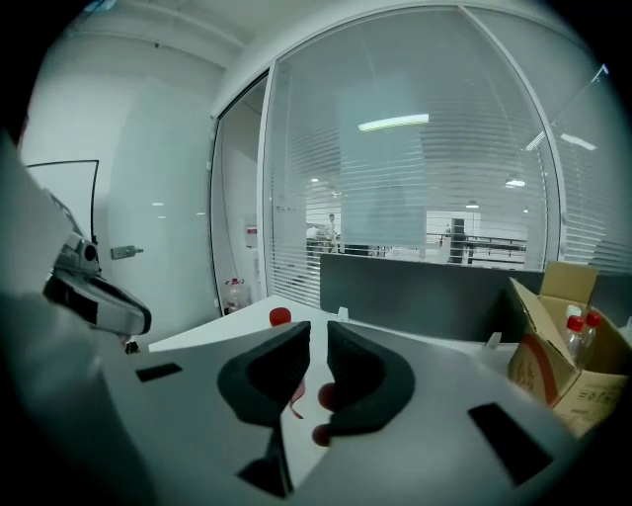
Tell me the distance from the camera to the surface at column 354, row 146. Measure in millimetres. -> 512
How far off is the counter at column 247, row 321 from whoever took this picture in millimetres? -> 510
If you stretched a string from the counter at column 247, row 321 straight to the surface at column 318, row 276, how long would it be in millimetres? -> 344
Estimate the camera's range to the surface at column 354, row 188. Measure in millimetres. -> 544
